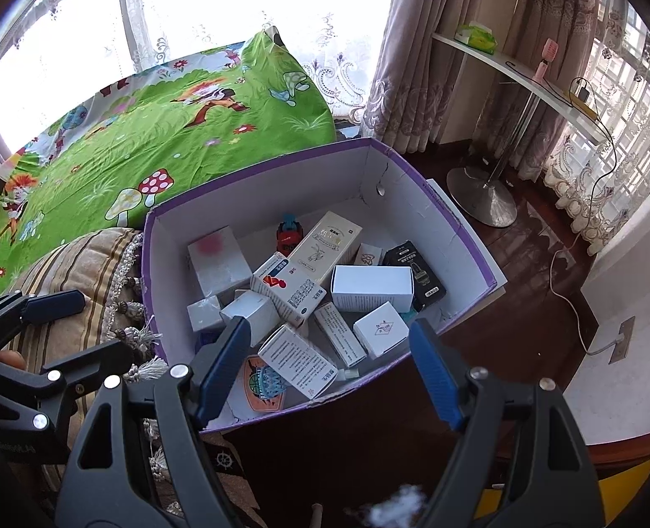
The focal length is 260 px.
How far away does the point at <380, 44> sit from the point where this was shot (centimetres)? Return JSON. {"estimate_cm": 73.5}
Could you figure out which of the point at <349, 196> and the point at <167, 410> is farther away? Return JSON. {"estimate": "point at <349, 196>"}
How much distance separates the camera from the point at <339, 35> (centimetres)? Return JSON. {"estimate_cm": 65.8}
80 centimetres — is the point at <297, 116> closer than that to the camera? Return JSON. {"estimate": true}
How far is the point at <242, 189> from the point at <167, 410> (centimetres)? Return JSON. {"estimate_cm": 27.6}
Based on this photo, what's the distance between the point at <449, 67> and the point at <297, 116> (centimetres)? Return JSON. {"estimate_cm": 92.0}
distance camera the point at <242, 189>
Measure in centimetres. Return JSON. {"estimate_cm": 29.0}
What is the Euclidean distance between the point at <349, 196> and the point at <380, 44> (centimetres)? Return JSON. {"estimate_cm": 85.9}
